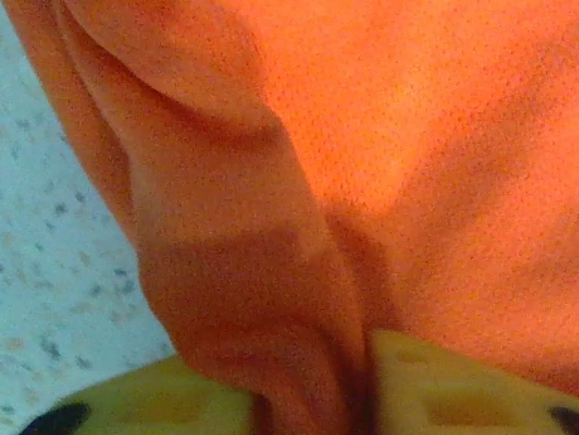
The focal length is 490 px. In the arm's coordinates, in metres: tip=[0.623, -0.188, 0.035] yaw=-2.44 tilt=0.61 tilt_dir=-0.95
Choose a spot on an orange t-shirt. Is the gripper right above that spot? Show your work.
Orange t-shirt: pixel (436, 101)
Where the gripper would land: (316, 356)
Gap right in the picture: about 0.025 m
Gap up in the picture: about 0.051 m
Picture right, in the arm's axes = (cos(yaw), sin(yaw)) = (cos(-2.44), sin(-2.44)) = (-0.764, -0.645)
Picture up, in the arm's axes = (-sin(yaw), cos(yaw)) = (0.645, -0.764)
Move = gap right * picture right + gap up * picture up = 0.025 * (-0.764, -0.645) + 0.051 * (0.645, -0.764) = (0.014, -0.055) m
Goal = tip + move = (0.623, -0.188) + (0.014, -0.055) = (0.637, -0.243) m
Distance to move = sqrt(0.014^2 + (-0.055)^2) = 0.057 m
Lined up (within 0.02 m)? 0.057 >= 0.02, so no
